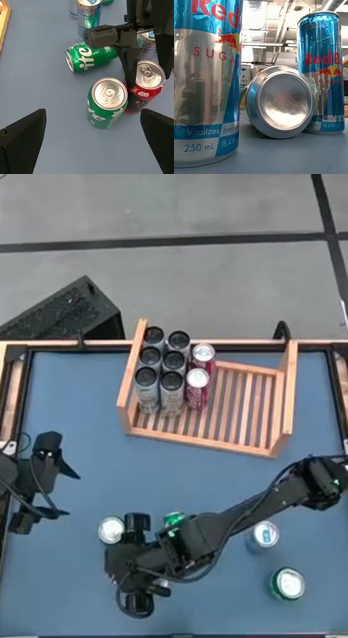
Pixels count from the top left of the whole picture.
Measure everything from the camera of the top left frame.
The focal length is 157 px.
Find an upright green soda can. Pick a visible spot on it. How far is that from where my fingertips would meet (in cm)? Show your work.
Where the fingertips would meet: pixel (93, 115), depth ≈ 11.0 cm
Upright green soda can: pixel (107, 104), depth ≈ 24.1 cm
Forward = object depth − fingertip depth = 24.1 − 11.0 = 13.1 cm
Right of the fingertips ≈ 3.3 cm
Down from the fingertips ≈ 0.6 cm
Straight-line distance = √(forward² + right² + down²) = √(13.1² + 3.3² + 0.6²) = 13.5 cm
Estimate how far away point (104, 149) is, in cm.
32.6
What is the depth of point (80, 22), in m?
0.351
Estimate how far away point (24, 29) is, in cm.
46.2
